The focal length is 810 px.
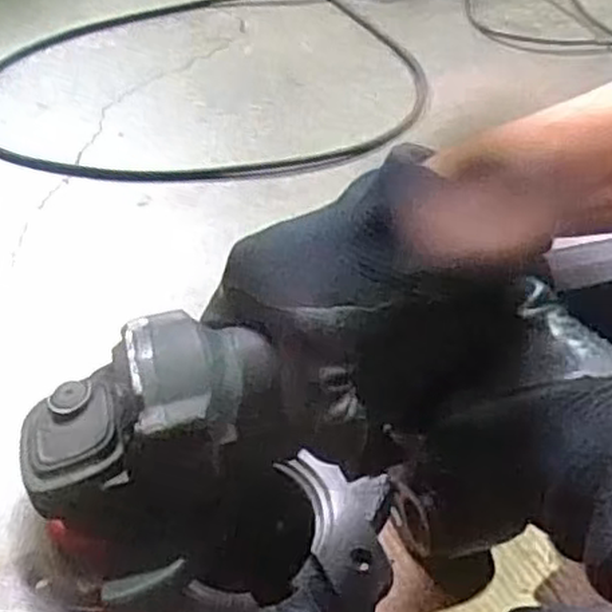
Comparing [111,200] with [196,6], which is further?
[196,6]

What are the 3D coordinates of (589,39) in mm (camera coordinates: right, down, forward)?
(362, -340, 1031)

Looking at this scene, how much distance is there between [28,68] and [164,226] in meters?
0.355

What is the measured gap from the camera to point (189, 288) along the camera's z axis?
0.712 metres

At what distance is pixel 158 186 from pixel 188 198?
32 mm

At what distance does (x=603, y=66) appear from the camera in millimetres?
1006

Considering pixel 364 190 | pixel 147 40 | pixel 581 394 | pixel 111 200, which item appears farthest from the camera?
pixel 147 40

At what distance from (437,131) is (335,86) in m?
0.139

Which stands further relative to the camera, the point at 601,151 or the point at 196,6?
the point at 196,6

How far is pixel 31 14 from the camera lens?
1.067 m

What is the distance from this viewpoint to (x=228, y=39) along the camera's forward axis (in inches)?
40.17

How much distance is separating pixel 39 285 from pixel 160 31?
48.0 cm

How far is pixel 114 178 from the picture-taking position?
797 mm

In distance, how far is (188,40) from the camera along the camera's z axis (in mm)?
1016

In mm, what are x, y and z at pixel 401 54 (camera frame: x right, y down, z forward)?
(118, -312, 996)

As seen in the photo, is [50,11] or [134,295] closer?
[134,295]

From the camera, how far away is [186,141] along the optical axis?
84.7 cm

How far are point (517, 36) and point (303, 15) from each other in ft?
0.937

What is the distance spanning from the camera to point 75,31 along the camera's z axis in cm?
103.4

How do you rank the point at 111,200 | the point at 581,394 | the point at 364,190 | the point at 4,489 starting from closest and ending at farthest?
the point at 581,394, the point at 364,190, the point at 4,489, the point at 111,200

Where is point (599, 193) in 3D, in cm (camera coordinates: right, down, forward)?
(10.4, -4.0, 28.9)

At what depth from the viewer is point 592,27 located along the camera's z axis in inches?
41.80

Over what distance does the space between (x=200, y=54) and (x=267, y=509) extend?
745mm
